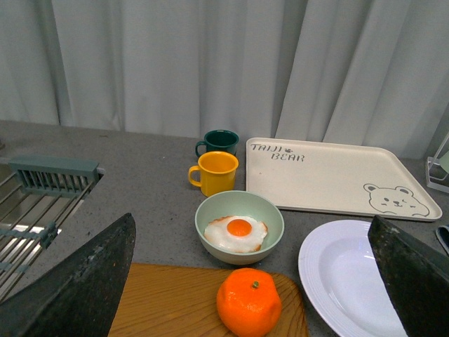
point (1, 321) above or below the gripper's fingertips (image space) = below
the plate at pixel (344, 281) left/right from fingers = right: 16.7 centimetres
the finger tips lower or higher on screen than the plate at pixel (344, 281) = higher
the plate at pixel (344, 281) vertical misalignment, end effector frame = down: 27.3 centimetres
